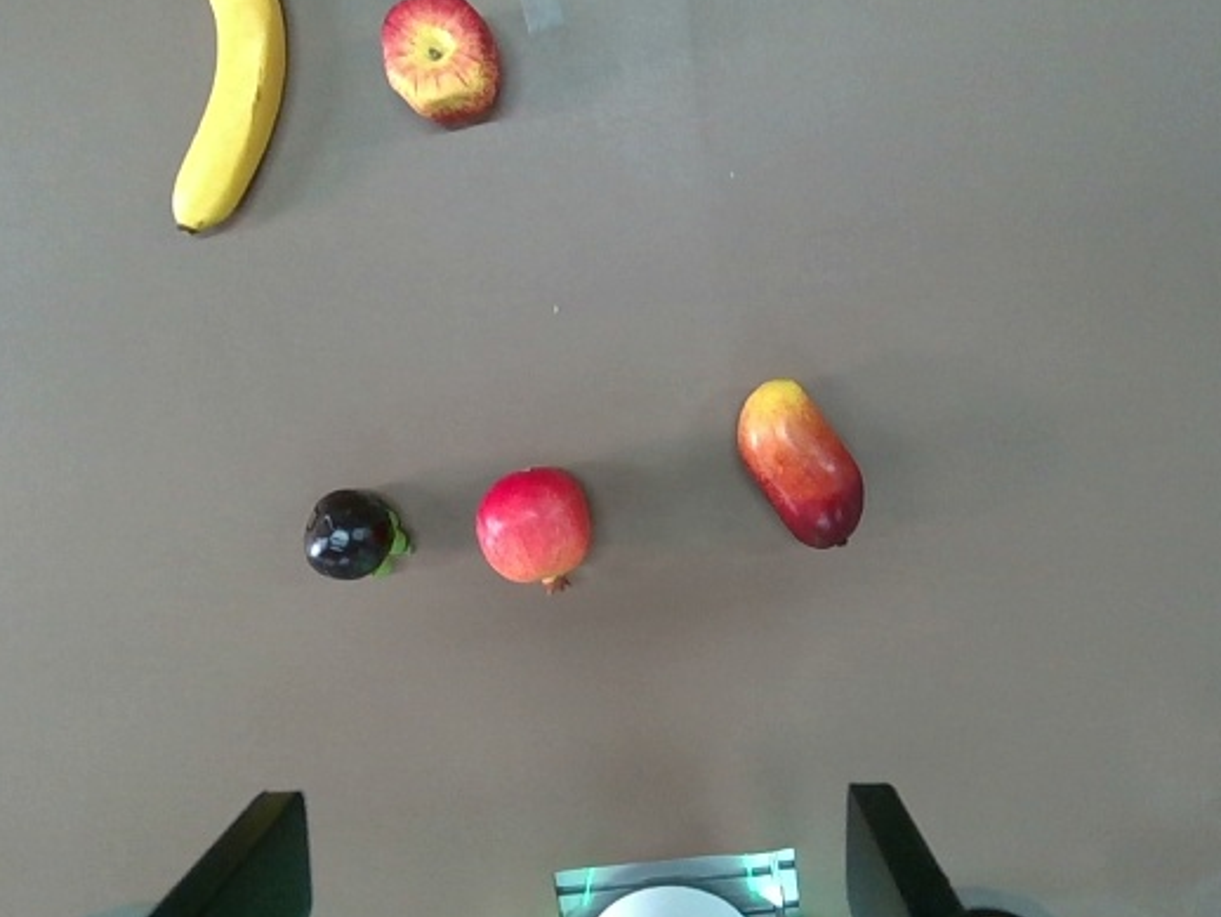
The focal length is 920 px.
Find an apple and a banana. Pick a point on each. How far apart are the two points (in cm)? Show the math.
Apple: pixel (437, 38), depth: about 52.7 cm
Banana: pixel (227, 147), depth: about 57.0 cm
Difference in the image plane: about 14.9 cm
Depth difference = 57.0 - 52.7 = 4.3 cm
Total distance = sqrt(difference in the image plane^2 + depth difference^2) = sqrt(14.9^2 + 4.3^2) = 15.5 cm
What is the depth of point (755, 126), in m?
0.589
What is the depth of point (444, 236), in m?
0.611
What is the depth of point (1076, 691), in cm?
69.0
